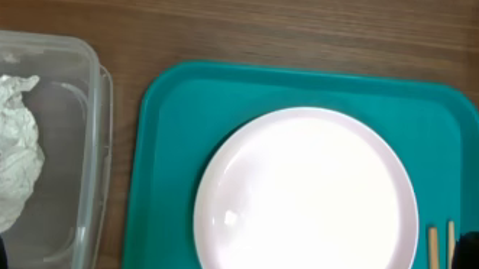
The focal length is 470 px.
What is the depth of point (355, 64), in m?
0.431
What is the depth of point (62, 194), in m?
0.391
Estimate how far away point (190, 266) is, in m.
0.392
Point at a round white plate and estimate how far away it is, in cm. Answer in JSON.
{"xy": [304, 210], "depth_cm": 40.1}
